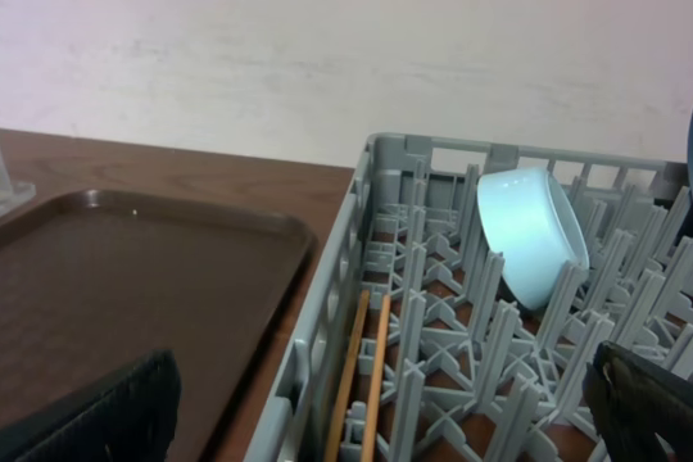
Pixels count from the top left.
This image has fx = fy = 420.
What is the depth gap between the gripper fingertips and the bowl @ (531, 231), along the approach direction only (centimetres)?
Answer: 20.7 centimeters
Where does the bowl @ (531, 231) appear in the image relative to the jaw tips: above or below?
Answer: above
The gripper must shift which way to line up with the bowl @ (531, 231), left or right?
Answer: right
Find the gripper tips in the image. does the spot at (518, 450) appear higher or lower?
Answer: lower
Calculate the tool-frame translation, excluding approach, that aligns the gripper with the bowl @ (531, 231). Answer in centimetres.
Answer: 11.3 centimeters right; 5.8 centimeters down
